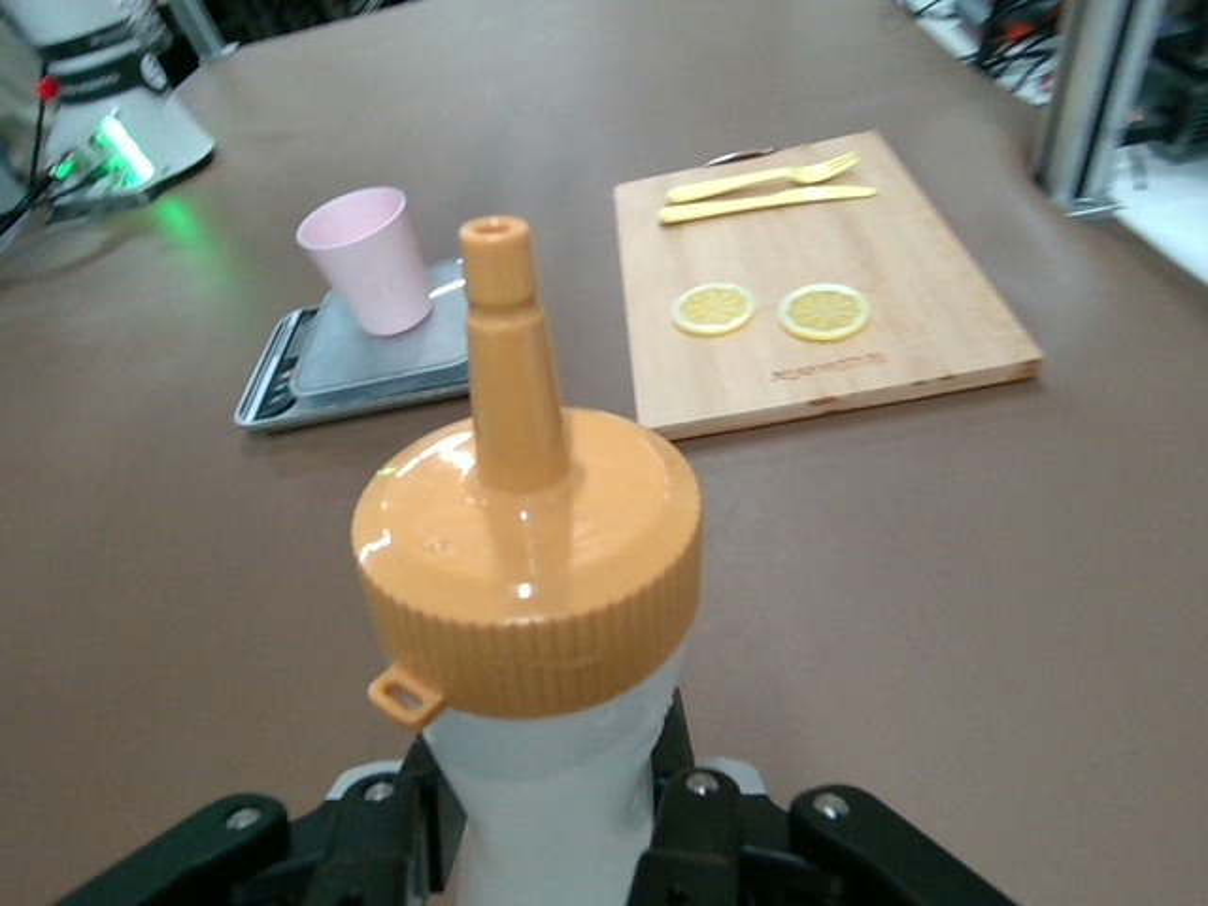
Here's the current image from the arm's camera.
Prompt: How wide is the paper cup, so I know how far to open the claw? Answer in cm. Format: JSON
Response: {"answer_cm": 6.4}

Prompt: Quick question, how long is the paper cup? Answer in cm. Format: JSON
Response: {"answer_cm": 10.2}

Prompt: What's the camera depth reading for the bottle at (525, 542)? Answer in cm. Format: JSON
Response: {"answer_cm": 9.6}

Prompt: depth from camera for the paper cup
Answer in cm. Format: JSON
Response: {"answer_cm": 48.6}

